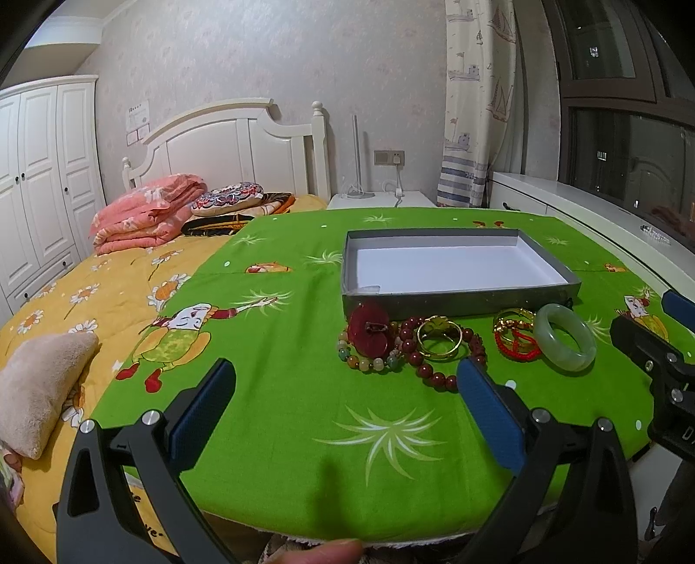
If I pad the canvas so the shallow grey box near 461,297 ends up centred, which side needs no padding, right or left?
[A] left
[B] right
[A] left

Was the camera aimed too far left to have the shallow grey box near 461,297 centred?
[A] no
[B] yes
[B] yes

